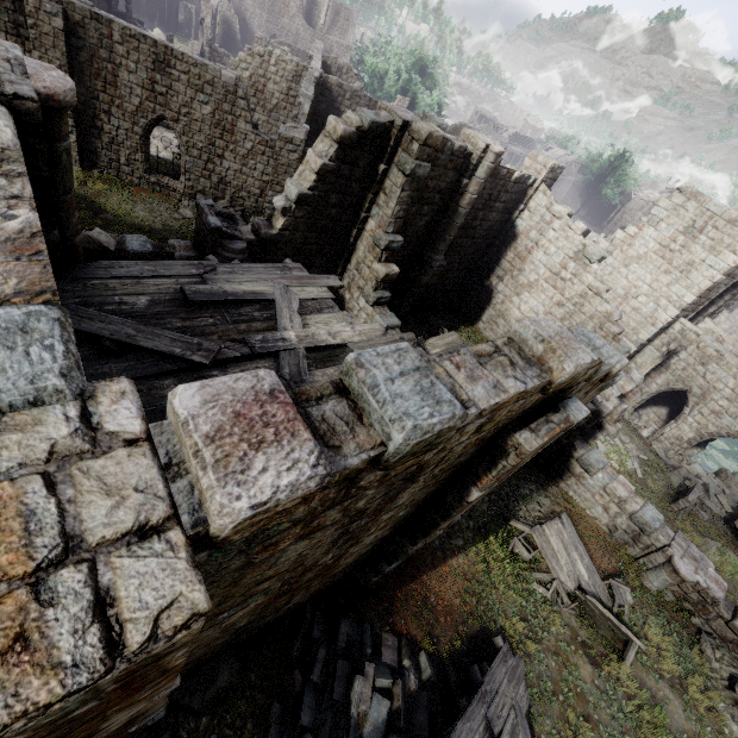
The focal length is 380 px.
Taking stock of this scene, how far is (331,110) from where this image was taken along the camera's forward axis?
2578cm

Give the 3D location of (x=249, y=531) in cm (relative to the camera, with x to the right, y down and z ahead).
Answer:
(-61, 82, 194)

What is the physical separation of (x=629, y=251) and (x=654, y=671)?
18.0 metres

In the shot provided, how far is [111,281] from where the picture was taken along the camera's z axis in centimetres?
517

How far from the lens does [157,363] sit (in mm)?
4343

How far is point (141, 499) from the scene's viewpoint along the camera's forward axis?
5.55 feet

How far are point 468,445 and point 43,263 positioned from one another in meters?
3.87

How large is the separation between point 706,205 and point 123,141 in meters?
27.2

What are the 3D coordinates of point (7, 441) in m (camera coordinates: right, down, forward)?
(-1.55, 0.31, 1.65)

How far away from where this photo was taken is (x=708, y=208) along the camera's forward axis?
16.9 m

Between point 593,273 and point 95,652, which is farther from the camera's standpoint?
point 593,273

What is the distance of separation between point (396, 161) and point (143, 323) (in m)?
10.1

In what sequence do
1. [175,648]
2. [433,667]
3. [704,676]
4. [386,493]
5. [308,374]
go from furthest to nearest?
[704,676] → [433,667] → [308,374] → [386,493] → [175,648]

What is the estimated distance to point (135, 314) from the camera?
16.0 ft

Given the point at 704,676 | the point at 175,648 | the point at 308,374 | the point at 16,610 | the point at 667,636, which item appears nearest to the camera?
the point at 16,610

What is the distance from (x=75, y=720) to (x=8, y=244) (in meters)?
2.56

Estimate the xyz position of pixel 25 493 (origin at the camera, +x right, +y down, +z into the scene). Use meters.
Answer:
(-1.39, 0.50, 1.55)

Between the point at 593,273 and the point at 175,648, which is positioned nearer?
the point at 175,648

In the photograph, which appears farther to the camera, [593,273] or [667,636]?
[593,273]

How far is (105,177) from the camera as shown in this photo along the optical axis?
18.9 m

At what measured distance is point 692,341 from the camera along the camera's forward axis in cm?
1865

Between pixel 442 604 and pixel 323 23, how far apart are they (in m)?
89.4

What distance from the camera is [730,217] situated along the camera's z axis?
16367mm
